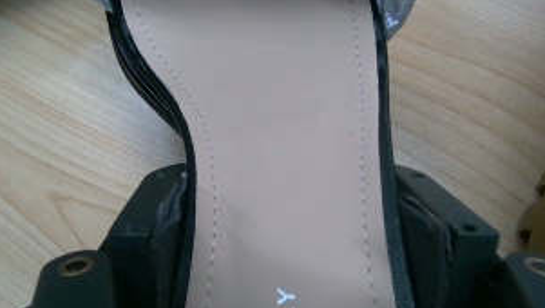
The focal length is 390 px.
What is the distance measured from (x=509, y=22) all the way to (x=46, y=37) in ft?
0.680

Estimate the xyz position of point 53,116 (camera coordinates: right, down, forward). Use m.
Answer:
(-0.095, -0.016, 0.165)

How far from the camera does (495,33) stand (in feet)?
0.573

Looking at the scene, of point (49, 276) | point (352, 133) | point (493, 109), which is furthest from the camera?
point (493, 109)

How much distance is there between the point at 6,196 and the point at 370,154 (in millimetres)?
146

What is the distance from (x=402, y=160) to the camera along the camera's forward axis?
0.510 ft

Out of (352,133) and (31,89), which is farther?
(31,89)

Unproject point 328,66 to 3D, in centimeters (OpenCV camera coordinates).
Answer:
(1.3, -2.1, 9.7)

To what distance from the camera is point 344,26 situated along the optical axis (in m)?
0.101

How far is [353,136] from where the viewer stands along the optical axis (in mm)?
90

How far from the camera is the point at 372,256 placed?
0.076 meters

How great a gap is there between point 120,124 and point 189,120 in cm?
8.5

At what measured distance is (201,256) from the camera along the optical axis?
7.5 cm

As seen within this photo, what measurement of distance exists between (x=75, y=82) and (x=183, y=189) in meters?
0.116

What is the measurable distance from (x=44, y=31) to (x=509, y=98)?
20.6 cm

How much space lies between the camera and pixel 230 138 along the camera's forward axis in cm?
8.9

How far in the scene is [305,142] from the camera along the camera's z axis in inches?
3.49

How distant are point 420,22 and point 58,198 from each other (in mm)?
170

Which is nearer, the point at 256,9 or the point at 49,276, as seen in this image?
the point at 49,276

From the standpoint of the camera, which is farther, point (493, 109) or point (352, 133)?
point (493, 109)

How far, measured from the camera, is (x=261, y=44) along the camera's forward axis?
0.326 ft

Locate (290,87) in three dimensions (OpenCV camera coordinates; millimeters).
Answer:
(4, -16, 95)

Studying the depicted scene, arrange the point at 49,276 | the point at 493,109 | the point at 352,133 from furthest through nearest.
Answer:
1. the point at 493,109
2. the point at 352,133
3. the point at 49,276
